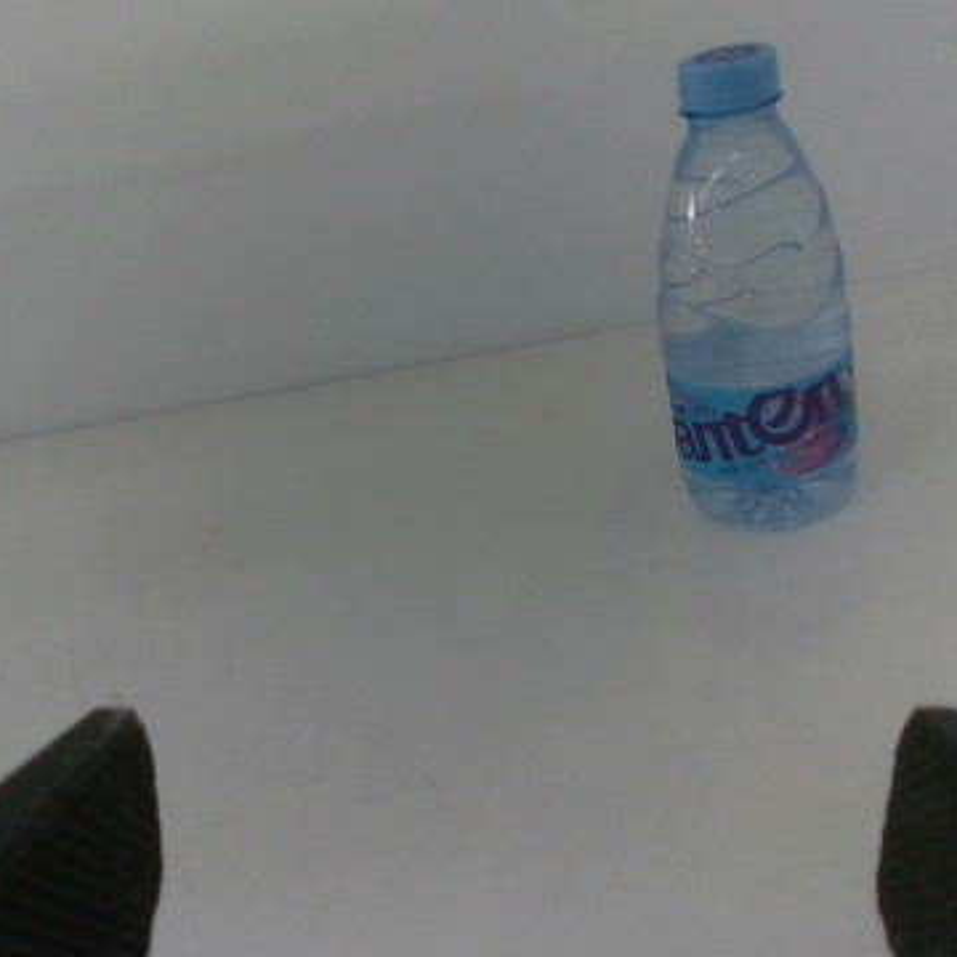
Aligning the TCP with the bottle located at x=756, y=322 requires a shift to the right.
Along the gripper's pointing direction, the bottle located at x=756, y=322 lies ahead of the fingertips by 28.9cm.
